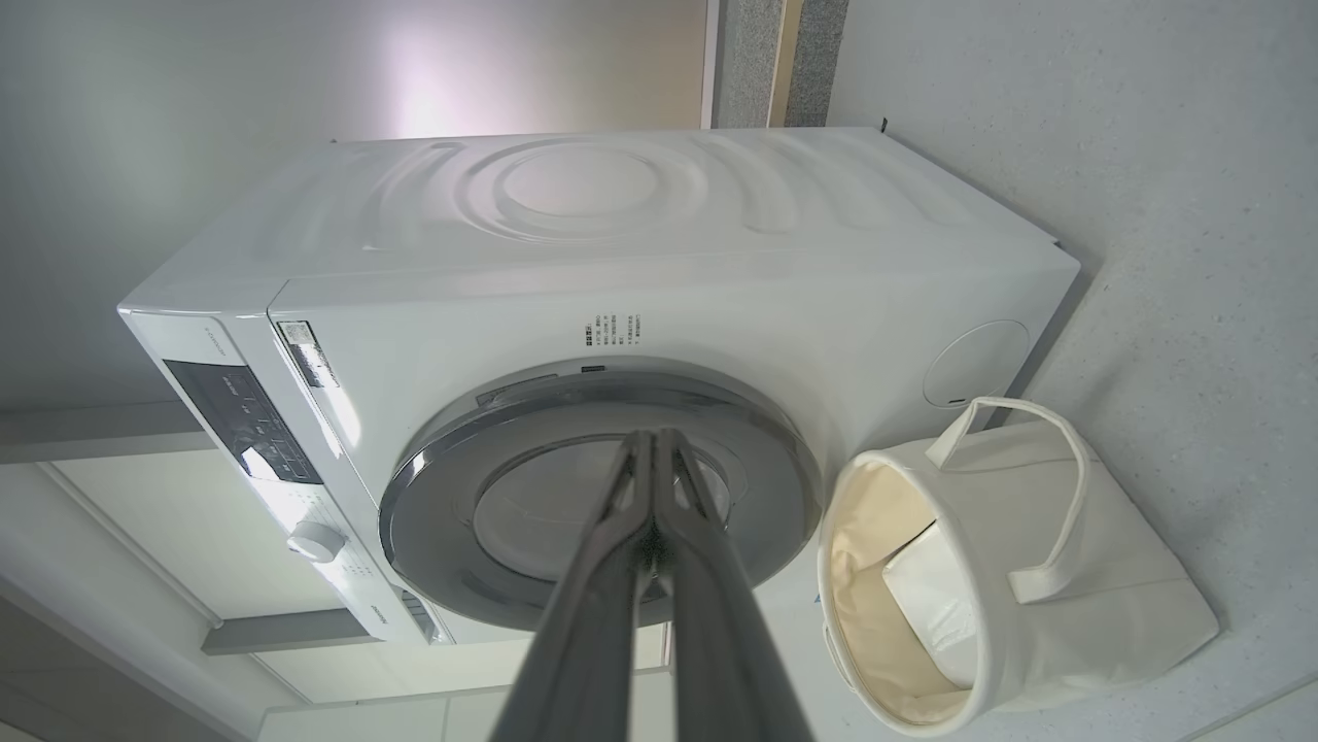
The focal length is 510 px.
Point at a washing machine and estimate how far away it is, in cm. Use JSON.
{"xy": [459, 305], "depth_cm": 39.3}
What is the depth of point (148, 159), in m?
1.118
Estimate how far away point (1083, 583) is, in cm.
37.7
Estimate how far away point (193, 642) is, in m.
1.902
